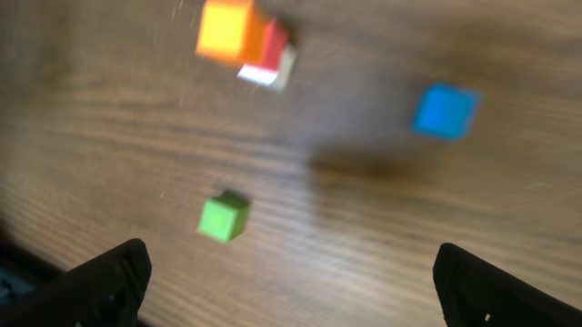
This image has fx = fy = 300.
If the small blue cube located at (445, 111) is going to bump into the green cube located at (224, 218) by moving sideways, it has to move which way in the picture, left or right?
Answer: left
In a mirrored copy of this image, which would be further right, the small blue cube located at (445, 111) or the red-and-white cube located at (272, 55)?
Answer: the red-and-white cube
